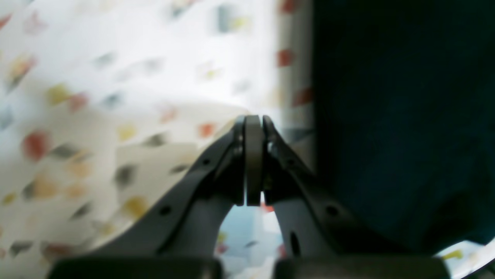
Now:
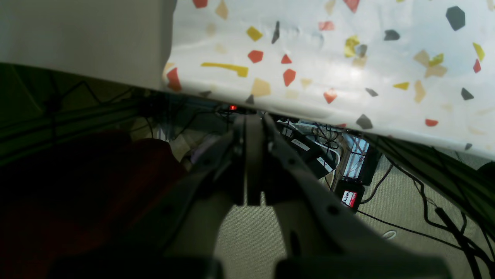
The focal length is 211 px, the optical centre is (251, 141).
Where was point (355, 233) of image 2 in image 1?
on the gripper
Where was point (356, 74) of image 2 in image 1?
out of view
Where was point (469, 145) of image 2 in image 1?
out of view
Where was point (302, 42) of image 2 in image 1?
out of view
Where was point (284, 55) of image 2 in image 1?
out of view
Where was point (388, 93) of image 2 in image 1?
out of view
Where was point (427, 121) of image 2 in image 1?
out of view
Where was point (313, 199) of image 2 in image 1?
on the gripper
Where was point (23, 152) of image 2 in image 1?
out of view
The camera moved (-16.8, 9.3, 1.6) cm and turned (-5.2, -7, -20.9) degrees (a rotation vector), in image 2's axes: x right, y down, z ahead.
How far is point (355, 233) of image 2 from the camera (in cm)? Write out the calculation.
Same point in image 1: it moves with the camera, so can't triangulate
Depth: about 5.6 cm
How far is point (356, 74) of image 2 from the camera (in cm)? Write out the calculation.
Same point in image 1: out of view, so can't triangulate
Depth: about 13.0 cm
